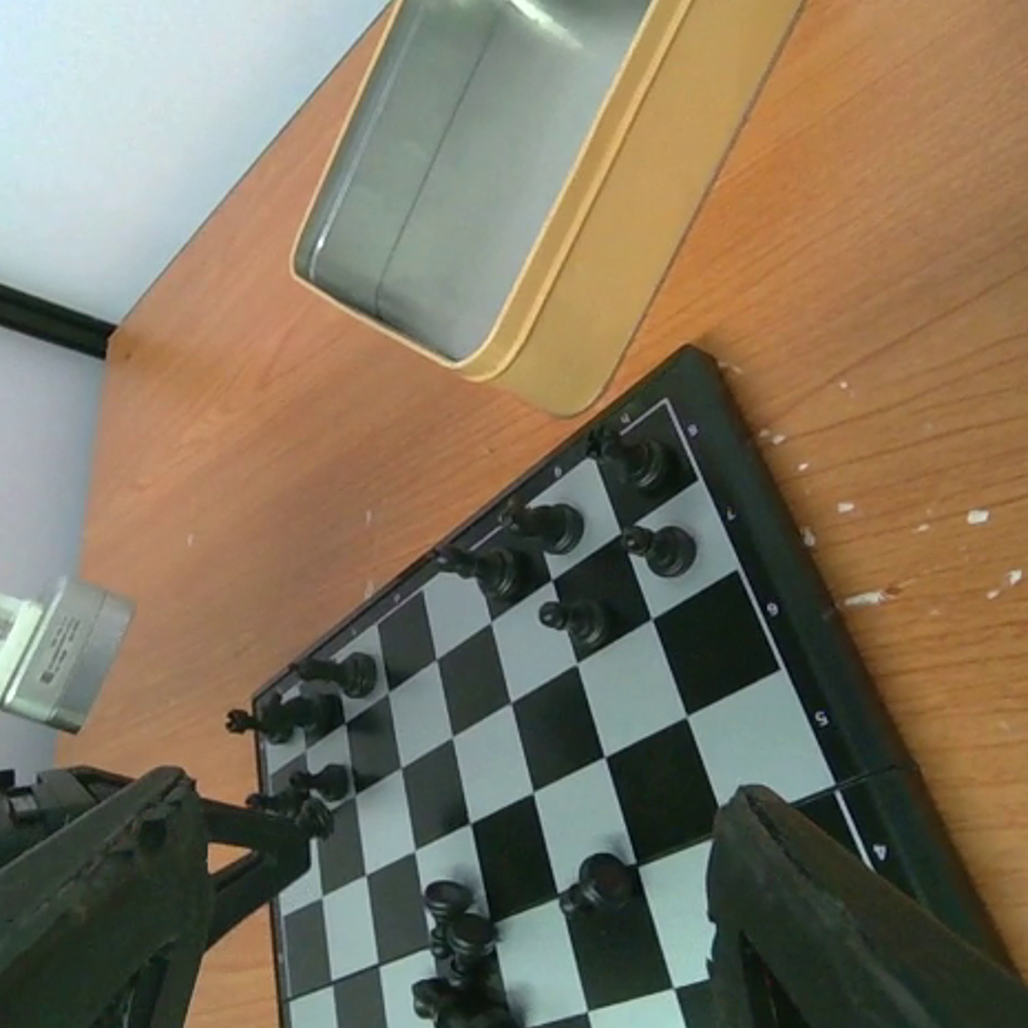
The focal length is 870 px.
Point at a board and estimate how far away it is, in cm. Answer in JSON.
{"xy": [511, 752], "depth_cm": 29.3}
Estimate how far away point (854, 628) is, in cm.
23.2
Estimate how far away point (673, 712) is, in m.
0.250
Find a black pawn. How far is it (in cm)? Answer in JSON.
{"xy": [668, 549], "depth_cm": 25.6}
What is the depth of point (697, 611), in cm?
25.2
